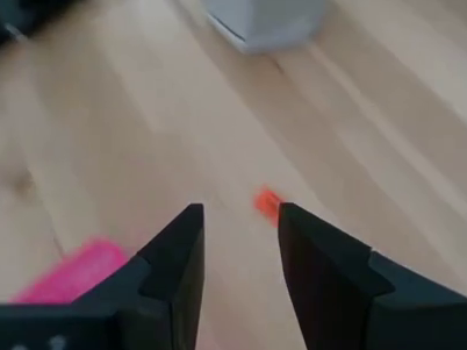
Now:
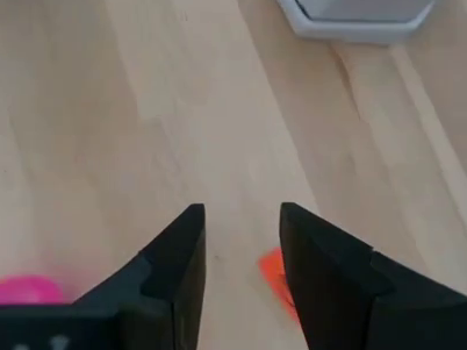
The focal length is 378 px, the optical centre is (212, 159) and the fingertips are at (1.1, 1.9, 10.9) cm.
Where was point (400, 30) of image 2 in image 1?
[304, 32]
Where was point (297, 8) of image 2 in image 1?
[236, 37]
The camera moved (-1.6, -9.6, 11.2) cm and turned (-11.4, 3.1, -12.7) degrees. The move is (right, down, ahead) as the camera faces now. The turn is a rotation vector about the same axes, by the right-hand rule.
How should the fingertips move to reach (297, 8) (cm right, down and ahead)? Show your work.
In image 1: (236, 37)
Lens distortion: small
Corrected for the turn = (236, 37) rotated by (11.4, -3.1, 12.7) degrees = (254, -45)
Shift in y = -45 - 8 = -53 px
Pixels from centre = -45 - 159 = -204 px
Depth = (focal length * move down - pixels from centre * move ahead) / shift = (378 * (-9.6) - (-204) * 11.2) / (-53) = (-3628.8 - (-2284.8)) / (-53) = -1344 / (-53) = 25.4 cm
Right of the camera = (x - centre x) * depth / focal length = (297 - 212) * 25.4 / 378 = 5.7 cm
Down from the camera = (y - centre y) * depth / focal length = (8 - 159) * 25.4 / 378 = -10.1 cm
Offset = (right, down, depth) - fingertips = (5.7, -10.1, 25.4) - (1.1, 1.9, 10.9) = (4.6, -12.0, 14.5) cm
Is that point where the fingertips would close? no
